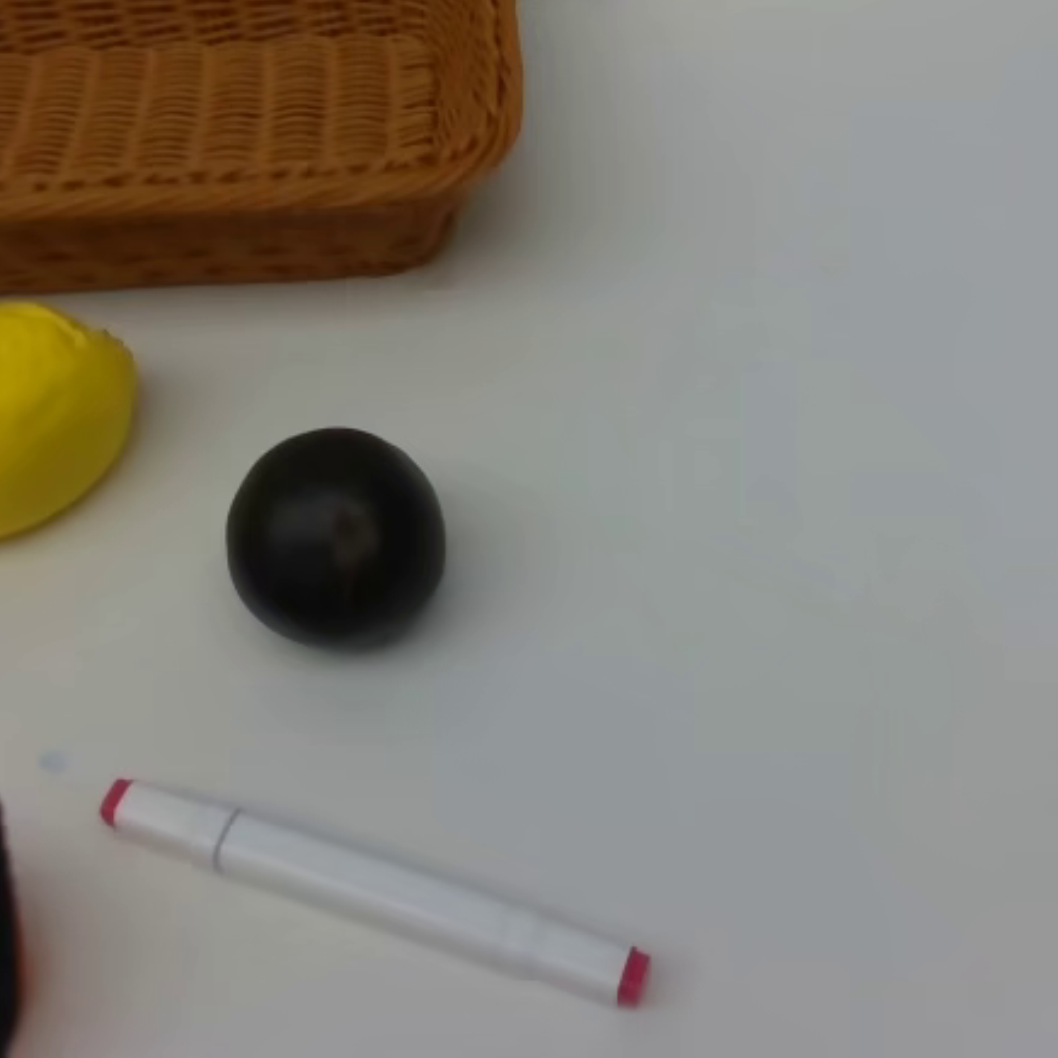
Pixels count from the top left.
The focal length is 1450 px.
Input: Pick the dark green round fruit near (332, 514) as your reference: is the light tan basket near (32, 90) to the left or to the right in the frame?
(1) right (2) left
Output: 2
Input: With the camera as the reference point, is the light tan basket near (32, 90) closer or farther than the dark green round fruit near (332, 514)?
(1) closer (2) farther
Output: 2
Input: The direction from the light tan basket near (32, 90) to the dark green round fruit near (332, 514) in the image: down or up?
(1) down (2) up
Output: 1
Input: Is the dark green round fruit near (332, 514) less than 3 cm wide?
(1) No (2) Yes
Output: 1
